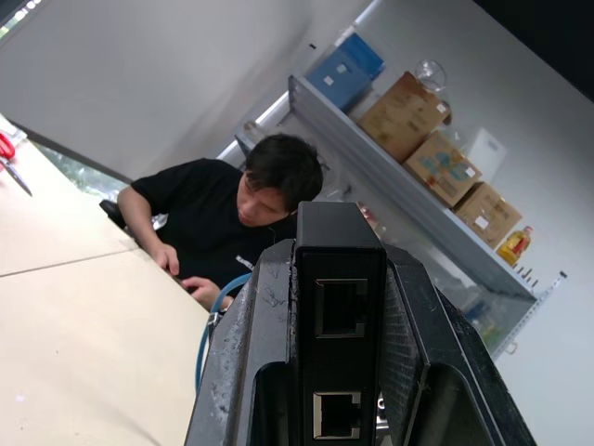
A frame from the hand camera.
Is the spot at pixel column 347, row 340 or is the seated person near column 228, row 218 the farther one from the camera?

seated person near column 228, row 218

